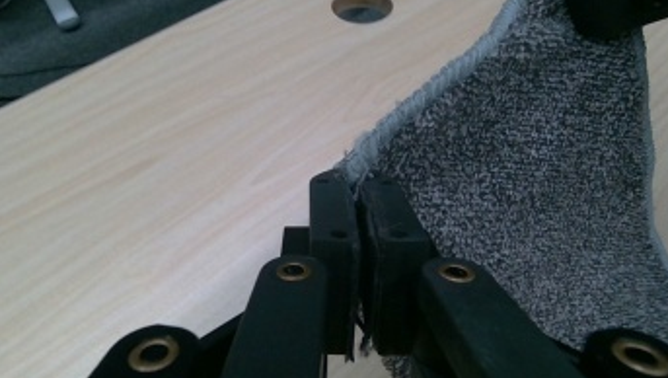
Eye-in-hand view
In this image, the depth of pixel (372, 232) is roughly 0.084 m.
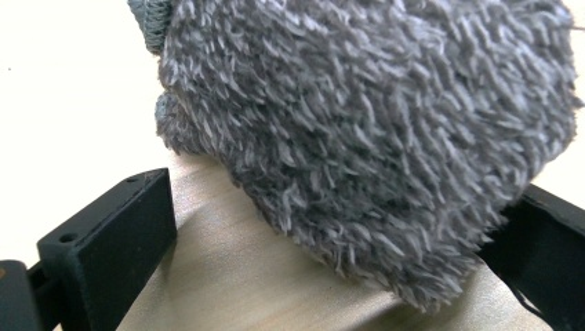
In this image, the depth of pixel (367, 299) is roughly 0.089 m.
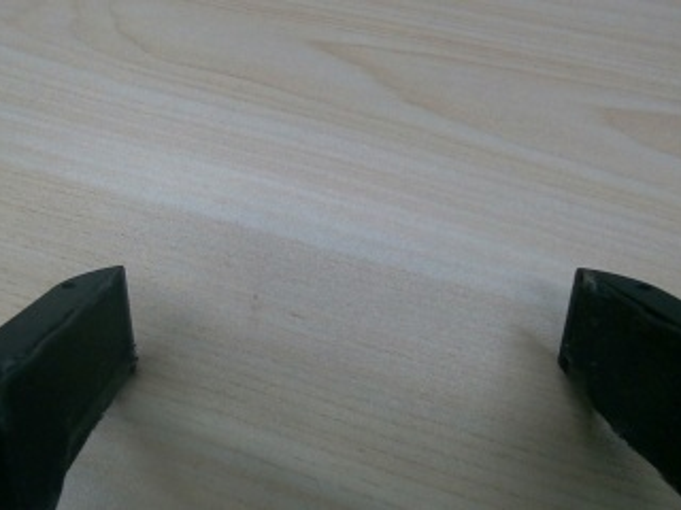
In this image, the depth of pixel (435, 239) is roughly 0.115 m.
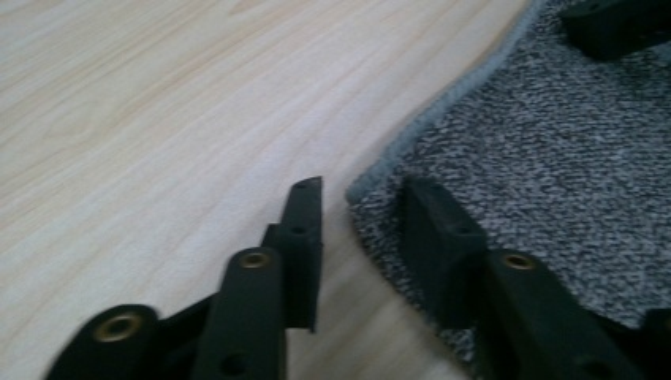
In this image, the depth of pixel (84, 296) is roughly 0.108 m.
